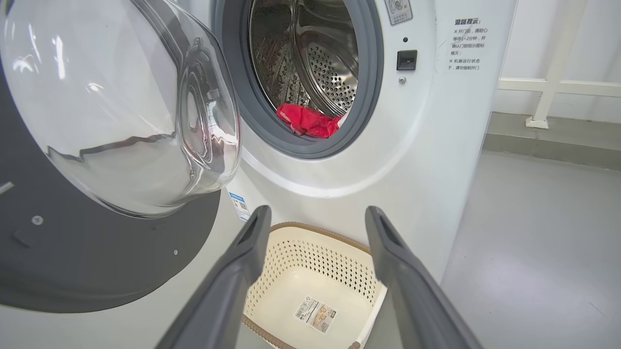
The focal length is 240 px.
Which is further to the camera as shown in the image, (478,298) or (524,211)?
(524,211)

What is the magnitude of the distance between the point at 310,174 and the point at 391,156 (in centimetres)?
17.9

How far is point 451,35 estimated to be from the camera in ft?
0.74

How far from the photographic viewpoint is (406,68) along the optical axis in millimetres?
281

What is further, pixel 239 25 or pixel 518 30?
pixel 518 30

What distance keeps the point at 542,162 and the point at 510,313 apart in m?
0.68

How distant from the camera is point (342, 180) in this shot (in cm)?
44.1

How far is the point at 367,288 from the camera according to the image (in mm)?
507

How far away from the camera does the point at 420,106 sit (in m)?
0.29

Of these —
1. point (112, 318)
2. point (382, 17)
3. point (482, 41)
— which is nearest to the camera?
point (482, 41)

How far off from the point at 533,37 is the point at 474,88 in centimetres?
99.6

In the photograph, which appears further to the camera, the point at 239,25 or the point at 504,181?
the point at 504,181

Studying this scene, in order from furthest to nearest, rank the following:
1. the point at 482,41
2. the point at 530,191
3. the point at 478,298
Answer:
1. the point at 530,191
2. the point at 478,298
3. the point at 482,41

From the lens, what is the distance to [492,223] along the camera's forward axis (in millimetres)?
650

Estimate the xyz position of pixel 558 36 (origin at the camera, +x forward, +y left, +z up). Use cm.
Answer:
(77.3, -88.6, 55.7)

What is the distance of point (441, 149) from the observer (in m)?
0.29

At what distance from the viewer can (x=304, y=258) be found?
1.957ft

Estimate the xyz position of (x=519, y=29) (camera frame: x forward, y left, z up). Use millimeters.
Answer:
(827, -784, 606)

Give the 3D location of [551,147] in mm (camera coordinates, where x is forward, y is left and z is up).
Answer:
(819, -881, 170)

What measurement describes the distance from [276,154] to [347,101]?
35.3cm

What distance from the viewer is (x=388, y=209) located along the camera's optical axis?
39.4 centimetres

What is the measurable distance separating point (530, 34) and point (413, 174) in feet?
3.29

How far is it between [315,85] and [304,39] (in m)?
0.13
